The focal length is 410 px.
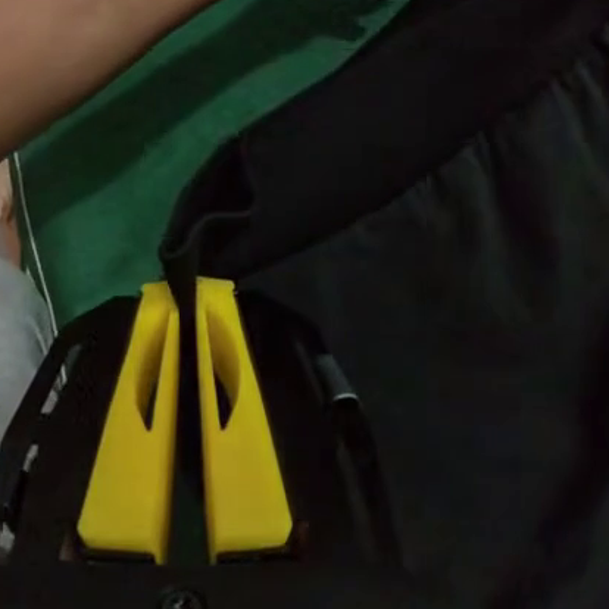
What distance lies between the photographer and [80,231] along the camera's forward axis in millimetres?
294

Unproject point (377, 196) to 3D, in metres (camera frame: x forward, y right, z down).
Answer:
(0.222, 0.041, -0.057)

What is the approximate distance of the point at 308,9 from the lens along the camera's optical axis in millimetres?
307

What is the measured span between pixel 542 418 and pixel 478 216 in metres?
0.103

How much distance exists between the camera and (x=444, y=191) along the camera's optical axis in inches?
8.67

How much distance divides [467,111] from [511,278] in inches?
3.80

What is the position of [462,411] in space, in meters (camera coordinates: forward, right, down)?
(0.190, 0.076, 0.049)

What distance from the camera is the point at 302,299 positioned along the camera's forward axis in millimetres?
218

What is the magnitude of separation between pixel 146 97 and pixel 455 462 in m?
0.352

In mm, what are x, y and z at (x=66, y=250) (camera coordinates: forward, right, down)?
(292, -188, -43)

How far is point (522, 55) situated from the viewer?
215 mm

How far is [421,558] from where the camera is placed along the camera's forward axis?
0.173 meters

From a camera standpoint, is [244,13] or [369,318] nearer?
[369,318]

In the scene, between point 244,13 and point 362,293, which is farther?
point 244,13

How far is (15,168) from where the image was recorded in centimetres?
33.8

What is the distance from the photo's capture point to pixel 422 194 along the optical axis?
0.733ft

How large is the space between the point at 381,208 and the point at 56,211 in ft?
0.880

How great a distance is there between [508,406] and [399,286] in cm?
7.9

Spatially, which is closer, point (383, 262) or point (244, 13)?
point (383, 262)

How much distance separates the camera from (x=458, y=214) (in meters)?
0.215

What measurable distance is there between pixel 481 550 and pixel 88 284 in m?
0.296
